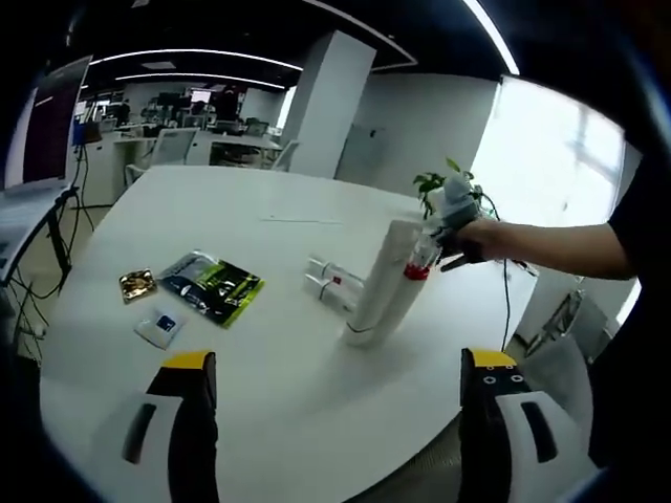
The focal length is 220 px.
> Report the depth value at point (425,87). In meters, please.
2.497 m
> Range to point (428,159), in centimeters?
265.8 cm
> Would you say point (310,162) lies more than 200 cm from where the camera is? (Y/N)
Y
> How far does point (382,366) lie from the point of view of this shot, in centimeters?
27.5 cm
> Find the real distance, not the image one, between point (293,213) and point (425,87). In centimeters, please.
332.9 cm
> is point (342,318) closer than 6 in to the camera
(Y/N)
N
